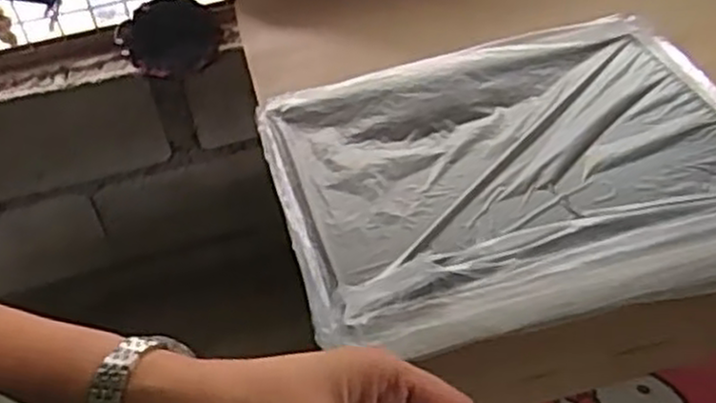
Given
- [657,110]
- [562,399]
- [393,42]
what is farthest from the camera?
[393,42]

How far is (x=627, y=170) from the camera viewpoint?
616mm

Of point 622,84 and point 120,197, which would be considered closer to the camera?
point 622,84

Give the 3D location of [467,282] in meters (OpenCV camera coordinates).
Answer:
(0.078, 0.058, 0.537)

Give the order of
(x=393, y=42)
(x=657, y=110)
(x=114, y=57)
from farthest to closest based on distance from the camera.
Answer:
(x=114, y=57) → (x=393, y=42) → (x=657, y=110)

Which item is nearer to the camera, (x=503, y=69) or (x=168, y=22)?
(x=503, y=69)

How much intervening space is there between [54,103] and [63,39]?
10.8 centimetres

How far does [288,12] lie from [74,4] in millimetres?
485

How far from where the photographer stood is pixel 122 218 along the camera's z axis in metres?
1.399

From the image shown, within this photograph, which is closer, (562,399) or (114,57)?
(562,399)

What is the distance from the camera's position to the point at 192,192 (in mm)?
1400

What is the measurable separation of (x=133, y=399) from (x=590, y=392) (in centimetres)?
35.2

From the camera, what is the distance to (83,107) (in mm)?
1296

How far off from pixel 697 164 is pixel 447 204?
0.209 m

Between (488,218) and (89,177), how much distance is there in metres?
0.964

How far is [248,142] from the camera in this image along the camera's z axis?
137.8cm

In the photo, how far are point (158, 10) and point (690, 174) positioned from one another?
37.28 inches

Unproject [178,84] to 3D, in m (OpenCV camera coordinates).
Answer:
(-0.310, -0.203, 1.314)

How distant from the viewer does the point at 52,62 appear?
1266 mm

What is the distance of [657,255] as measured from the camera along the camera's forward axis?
0.546 metres

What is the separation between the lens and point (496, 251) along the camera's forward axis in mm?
539

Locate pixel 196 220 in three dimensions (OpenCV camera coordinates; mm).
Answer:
(-299, 35, 1410)

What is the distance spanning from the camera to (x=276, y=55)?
88.5cm
